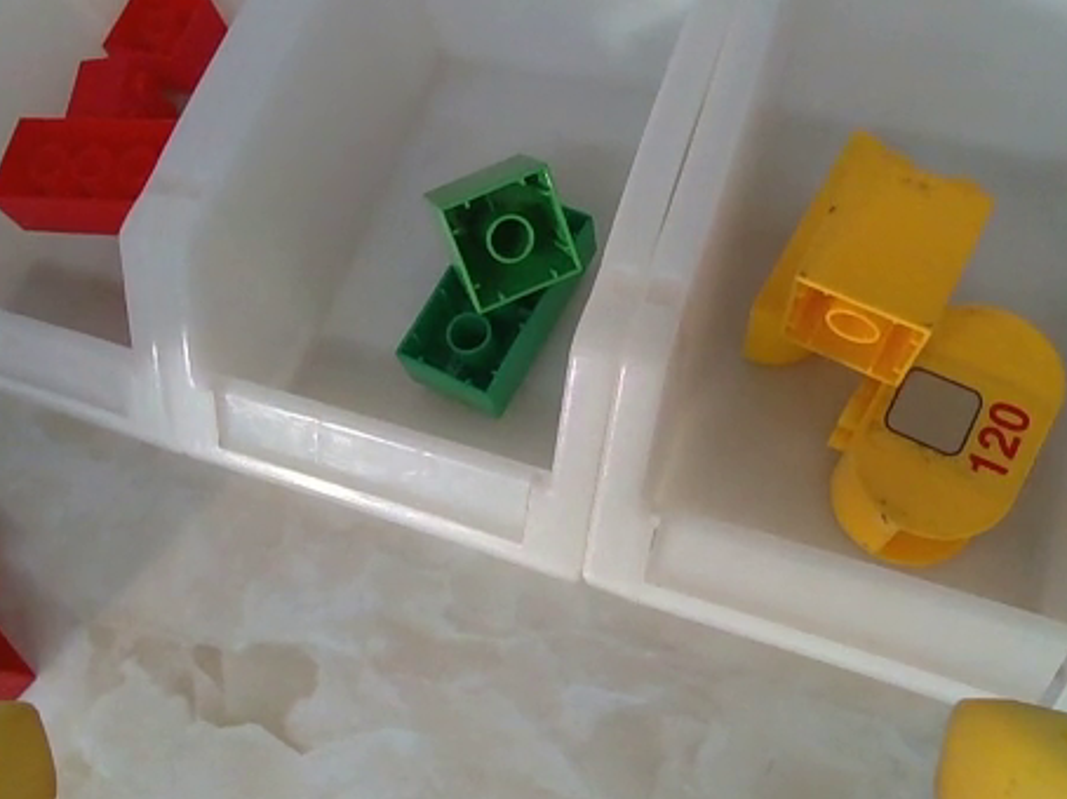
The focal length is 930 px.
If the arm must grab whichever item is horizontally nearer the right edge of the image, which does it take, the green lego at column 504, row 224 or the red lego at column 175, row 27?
The green lego.
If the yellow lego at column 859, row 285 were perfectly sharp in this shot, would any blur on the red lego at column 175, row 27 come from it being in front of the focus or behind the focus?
Behind the focus.
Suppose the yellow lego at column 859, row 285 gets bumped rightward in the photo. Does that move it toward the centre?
No.
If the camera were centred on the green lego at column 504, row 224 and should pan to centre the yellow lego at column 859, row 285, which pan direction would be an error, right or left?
Left.
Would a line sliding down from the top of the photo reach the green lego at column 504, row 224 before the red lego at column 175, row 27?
No.
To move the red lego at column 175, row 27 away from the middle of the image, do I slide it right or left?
Left.
